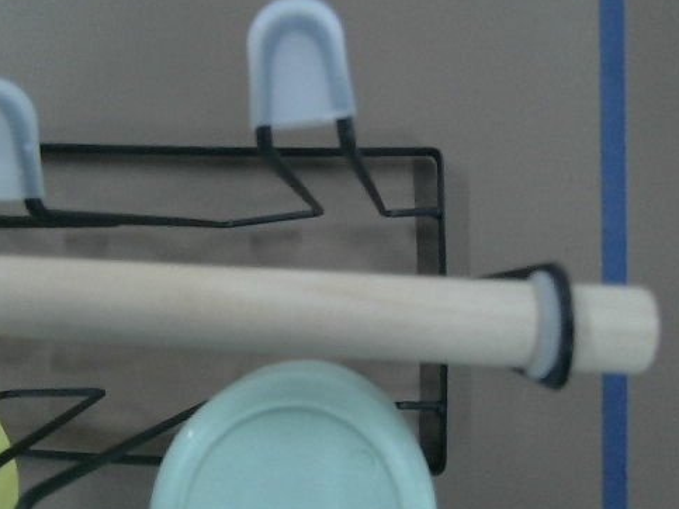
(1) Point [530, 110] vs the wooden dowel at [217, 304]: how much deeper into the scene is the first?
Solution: Point [530, 110] sits 179 mm further back.
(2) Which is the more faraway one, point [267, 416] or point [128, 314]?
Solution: Point [267, 416] is further.
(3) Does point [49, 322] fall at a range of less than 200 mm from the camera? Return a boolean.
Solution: true
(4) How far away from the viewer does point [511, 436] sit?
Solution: The camera is 279 mm from point [511, 436].
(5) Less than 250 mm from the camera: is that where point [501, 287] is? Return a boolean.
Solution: true
